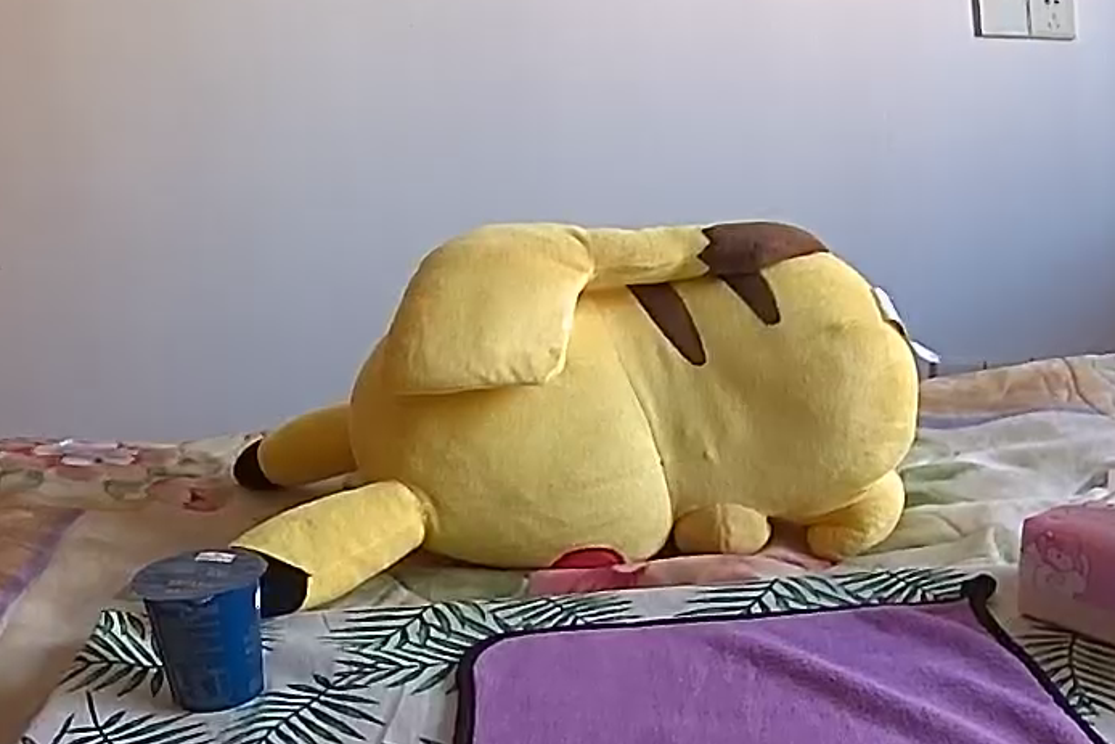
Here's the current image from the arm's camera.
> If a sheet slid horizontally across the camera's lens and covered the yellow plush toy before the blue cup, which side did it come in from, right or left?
Right
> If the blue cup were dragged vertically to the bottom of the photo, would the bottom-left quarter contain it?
Yes
